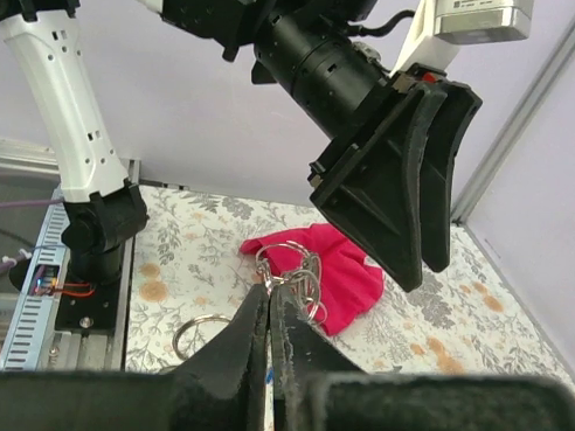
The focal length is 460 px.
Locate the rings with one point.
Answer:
(311, 280)

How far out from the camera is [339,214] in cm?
30.0

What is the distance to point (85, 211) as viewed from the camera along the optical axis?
0.509 m

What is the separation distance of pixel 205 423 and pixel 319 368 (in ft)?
0.144

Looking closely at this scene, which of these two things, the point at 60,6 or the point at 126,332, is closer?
the point at 60,6

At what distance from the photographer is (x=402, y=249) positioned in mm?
284

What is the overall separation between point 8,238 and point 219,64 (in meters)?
0.428

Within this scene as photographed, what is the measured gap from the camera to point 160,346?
0.559 m

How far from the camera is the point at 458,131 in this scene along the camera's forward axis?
30.3 centimetres

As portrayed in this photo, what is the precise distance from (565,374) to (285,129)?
0.639m

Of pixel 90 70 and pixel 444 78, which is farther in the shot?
pixel 90 70

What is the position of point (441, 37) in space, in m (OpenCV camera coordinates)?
(0.084, -0.097, 0.256)

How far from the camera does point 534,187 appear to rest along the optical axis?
90.8 centimetres

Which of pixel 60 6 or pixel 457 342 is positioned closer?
pixel 60 6

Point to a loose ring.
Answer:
(202, 336)

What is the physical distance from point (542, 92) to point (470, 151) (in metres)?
0.170

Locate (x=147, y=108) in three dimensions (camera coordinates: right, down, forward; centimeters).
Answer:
(-24.5, -18.8, 80.2)

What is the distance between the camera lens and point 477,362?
27.83 inches

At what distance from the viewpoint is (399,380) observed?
3.4cm
